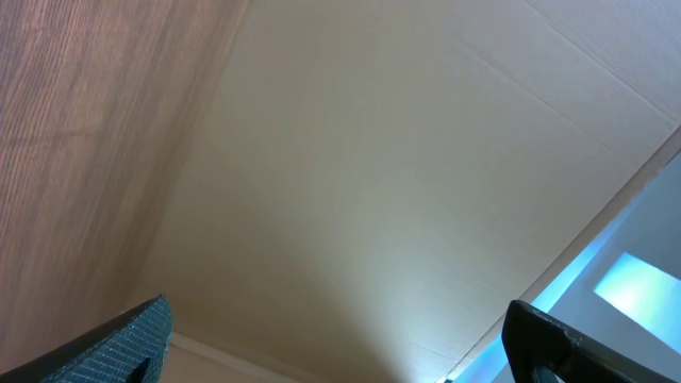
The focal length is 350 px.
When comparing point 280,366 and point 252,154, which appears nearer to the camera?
point 252,154

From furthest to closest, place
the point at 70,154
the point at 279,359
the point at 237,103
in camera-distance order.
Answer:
1. the point at 279,359
2. the point at 237,103
3. the point at 70,154

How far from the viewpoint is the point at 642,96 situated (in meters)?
0.58

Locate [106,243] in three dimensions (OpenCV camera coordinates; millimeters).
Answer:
(-290, 66, 431)

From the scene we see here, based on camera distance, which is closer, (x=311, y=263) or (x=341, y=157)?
(x=341, y=157)

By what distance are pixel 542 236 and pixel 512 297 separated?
0.15 m

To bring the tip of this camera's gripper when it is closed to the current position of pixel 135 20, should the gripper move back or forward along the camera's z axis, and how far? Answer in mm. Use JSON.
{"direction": "forward", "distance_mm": 179}

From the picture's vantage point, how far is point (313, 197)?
2.079ft

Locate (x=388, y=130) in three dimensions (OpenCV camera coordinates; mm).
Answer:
(88, -103, 591)

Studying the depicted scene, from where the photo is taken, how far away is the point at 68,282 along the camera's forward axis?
38.3 cm

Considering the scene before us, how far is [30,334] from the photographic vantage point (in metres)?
0.35

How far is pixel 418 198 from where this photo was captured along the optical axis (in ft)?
2.10

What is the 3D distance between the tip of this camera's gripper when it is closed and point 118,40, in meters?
0.28

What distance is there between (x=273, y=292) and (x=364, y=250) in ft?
0.68

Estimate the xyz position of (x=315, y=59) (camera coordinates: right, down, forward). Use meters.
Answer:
(-0.034, -0.208, 0.545)

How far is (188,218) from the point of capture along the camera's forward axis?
0.64m

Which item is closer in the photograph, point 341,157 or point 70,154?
point 70,154

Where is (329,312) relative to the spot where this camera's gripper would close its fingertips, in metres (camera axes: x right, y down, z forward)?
(-0.017, 0.225, 0.640)

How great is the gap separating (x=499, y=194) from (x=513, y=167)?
54 mm

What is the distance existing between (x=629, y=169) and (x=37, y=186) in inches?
33.50

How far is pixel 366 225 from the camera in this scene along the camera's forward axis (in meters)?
0.66

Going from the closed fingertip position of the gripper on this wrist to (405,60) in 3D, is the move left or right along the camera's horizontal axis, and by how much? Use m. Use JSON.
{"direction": "right", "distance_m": 0.110}

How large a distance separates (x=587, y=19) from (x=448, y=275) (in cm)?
50.0

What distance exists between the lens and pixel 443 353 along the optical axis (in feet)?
2.60

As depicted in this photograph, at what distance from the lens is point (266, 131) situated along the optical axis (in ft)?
1.92

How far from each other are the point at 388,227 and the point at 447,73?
290 millimetres

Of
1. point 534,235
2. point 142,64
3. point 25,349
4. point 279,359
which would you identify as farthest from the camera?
point 279,359
